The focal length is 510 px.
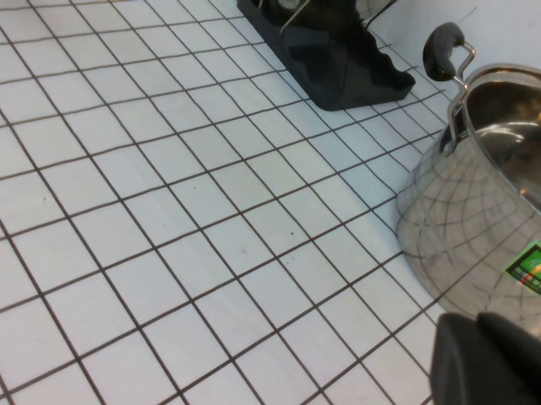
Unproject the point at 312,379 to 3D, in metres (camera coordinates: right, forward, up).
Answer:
(0.029, 0.346, -0.112)

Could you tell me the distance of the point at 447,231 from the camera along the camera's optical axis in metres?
0.395

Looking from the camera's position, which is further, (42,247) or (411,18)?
(411,18)

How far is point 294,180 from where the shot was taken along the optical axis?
0.458 metres

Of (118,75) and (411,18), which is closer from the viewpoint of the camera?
(118,75)

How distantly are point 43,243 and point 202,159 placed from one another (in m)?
0.148

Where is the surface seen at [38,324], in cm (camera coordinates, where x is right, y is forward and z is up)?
(-13.8, 30.9, -6.6)

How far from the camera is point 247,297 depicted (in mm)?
368

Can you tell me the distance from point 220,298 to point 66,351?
0.104 m

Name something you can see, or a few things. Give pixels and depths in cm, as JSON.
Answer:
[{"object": "rack", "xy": [338, 60], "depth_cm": 60.4}]

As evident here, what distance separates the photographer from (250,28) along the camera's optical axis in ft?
1.946

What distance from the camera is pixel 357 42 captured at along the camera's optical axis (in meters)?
0.638

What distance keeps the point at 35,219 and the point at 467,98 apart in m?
0.330

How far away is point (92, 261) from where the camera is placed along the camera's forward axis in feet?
1.133

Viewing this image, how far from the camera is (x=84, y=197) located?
0.375m

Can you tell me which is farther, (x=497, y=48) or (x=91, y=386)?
(x=497, y=48)

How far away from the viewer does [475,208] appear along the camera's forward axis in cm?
36.6

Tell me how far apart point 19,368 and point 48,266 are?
6.8 cm
